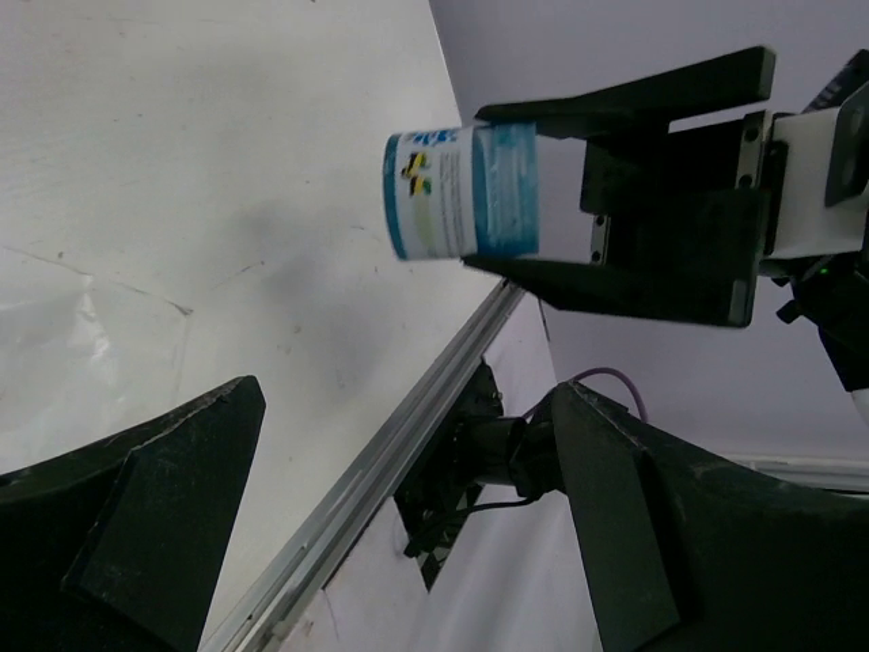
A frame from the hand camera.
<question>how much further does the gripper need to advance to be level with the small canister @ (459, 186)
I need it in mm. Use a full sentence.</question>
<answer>The along-axis distance from the fingertips to the small canister @ (459, 186) works out to 120 millimeters.</answer>
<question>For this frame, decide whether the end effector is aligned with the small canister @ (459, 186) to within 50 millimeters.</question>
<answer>Yes.</answer>
